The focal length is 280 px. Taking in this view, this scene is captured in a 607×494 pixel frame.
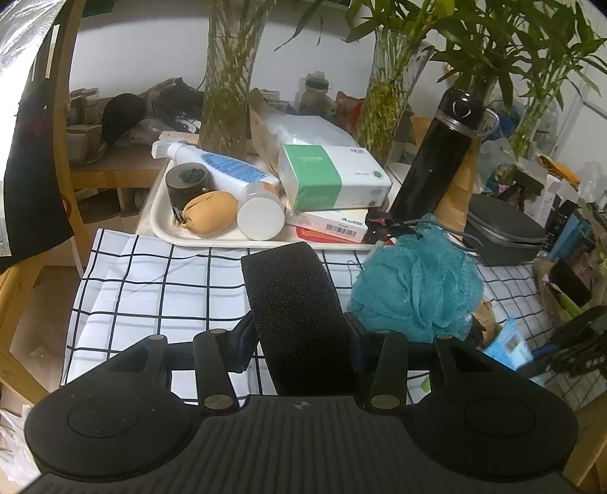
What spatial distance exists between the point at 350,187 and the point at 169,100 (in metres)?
0.526

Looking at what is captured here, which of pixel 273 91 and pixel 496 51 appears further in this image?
pixel 273 91

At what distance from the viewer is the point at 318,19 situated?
0.678 m

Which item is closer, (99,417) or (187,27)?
(99,417)

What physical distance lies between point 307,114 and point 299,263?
71.2 centimetres

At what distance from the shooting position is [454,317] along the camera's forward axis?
21.7 cm

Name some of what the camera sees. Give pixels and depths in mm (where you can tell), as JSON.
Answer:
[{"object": "checked cloth", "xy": [152, 289], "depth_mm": 258}, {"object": "grey case", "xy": [505, 235], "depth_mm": 371}, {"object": "teal mesh bath pouf", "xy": [414, 281]}, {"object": "black foam sponge", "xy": [288, 289], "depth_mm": 138}, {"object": "green tissue box", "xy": [330, 178], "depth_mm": 330}, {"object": "black flask", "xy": [436, 159], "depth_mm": 333}]

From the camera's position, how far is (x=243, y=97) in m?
0.384

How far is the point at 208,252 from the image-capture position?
31.0cm

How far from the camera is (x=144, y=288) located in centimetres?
25.6

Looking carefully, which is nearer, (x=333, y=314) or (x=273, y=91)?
(x=333, y=314)

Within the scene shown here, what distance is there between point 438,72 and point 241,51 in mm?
866

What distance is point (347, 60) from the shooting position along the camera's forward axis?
0.794m

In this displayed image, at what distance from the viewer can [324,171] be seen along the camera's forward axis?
33.7 centimetres

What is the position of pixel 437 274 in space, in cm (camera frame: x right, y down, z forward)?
(11.7, 1.9, 22.0)

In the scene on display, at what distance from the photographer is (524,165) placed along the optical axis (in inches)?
20.18

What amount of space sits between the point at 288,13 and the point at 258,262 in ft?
3.010

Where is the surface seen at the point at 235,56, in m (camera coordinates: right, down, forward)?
(-0.095, -0.282, 0.327)
